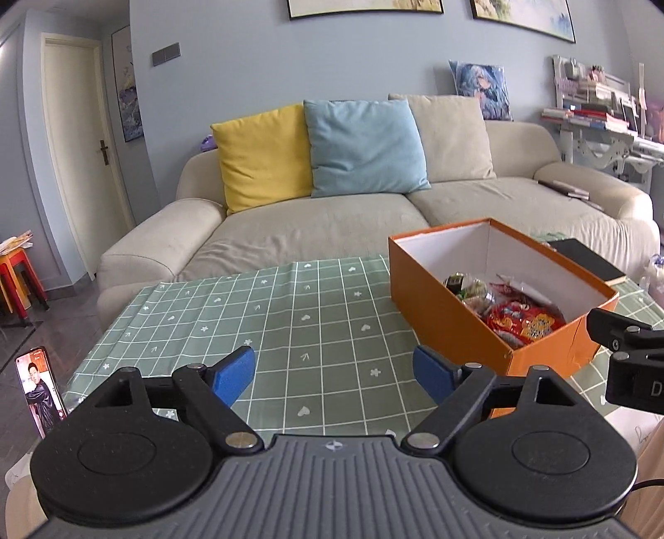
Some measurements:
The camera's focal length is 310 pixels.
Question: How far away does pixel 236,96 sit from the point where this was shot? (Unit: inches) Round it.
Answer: 50 inches

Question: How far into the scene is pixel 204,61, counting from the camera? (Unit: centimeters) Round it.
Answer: 117 centimeters

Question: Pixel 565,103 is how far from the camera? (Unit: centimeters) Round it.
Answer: 124 centimeters

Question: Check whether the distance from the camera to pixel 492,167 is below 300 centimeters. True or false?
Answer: true

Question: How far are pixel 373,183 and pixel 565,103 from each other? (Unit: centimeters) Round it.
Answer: 145 centimeters

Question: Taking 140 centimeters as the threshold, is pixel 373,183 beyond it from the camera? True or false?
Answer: false

